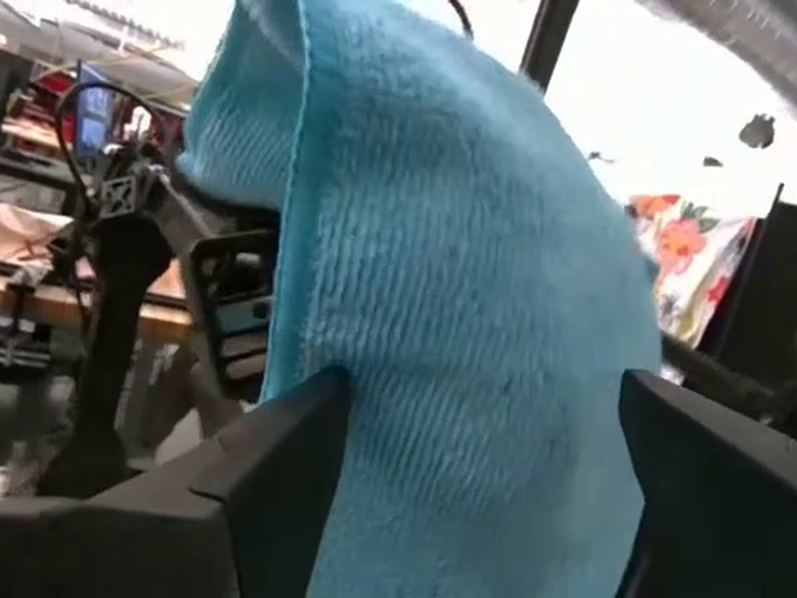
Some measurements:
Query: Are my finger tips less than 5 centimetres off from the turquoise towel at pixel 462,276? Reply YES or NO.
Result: YES.
